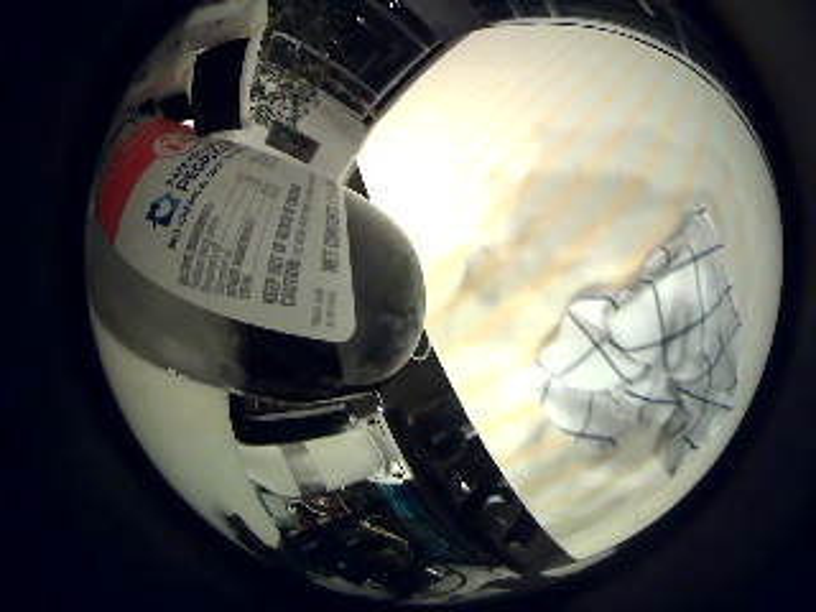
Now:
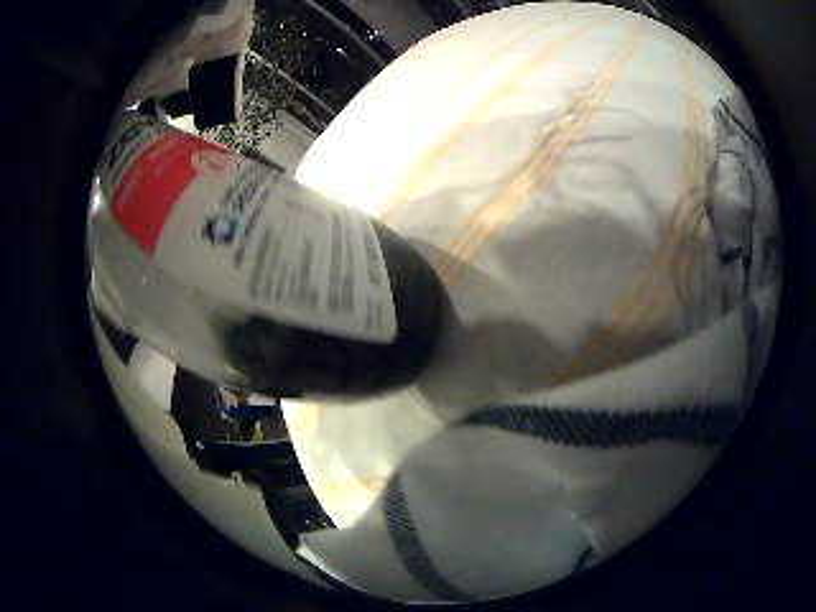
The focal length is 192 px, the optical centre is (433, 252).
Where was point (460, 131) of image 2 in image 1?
[559, 207]
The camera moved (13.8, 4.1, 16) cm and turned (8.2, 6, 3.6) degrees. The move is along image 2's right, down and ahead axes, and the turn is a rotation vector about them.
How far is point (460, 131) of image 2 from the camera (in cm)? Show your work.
Match in image 1: (559, 207)
Lens distortion: too large to triangulate
Depth by eye ≈ 11.3 cm
